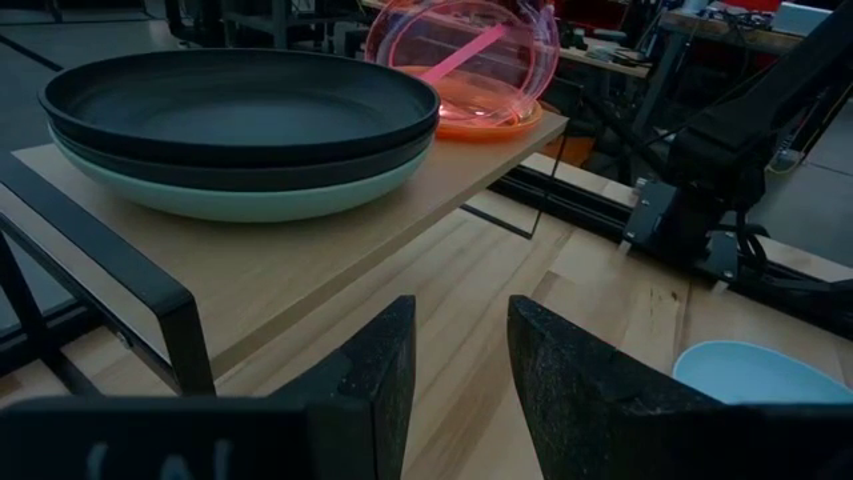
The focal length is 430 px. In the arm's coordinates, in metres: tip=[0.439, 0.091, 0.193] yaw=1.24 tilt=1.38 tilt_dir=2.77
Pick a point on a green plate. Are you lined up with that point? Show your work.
Green plate: at (247, 207)
Where the gripper would land if lowered vertically: below the picture
Gap right in the picture ≈ -0.083 m
Gap up in the picture ≈ 0.075 m
Picture right, in the arm's axes = (cos(yaw), sin(yaw)) = (cos(1.24), sin(1.24)) = (0.325, 0.946)
Picture up, in the arm's axes = (-sin(yaw), cos(yaw)) = (-0.946, 0.325)
Move = gap right × picture right + gap up × picture up = -0.083 × (0.325, 0.946) + 0.075 × (-0.946, 0.325) = (-0.098, -0.054) m
Goal = tip + move = (0.439, 0.091) + (-0.098, -0.054) = (0.341, 0.037) m
Distance to move = √((-0.098)² + (-0.054)²) = 0.112 m
Lined up (within 0.02 m)? 0.112 ≥ 0.02, so no
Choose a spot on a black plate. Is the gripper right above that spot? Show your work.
Black plate: at (244, 108)
Where the gripper would land if lowered vertically: below the picture
Gap right in the picture ≈ -0.131 m
Gap up in the picture ≈ 0.205 m
Picture right, in the arm's axes = (cos(yaw), sin(yaw)) = (cos(1.24), sin(1.24)) = (0.325, 0.946)
Picture up, in the arm's axes = (-sin(yaw), cos(yaw)) = (-0.946, 0.325)
Move = gap right × picture right + gap up × picture up = -0.131 × (0.325, 0.946) + 0.205 × (-0.946, 0.325) = (-0.237, -0.057) m
Goal = tip + move = (0.439, 0.091) + (-0.237, -0.057) = (0.202, 0.034) m
Distance to move = √((-0.237)² + (-0.057)²) = 0.244 m
Lined up (within 0.02 m)? 0.244 ≥ 0.02, so no
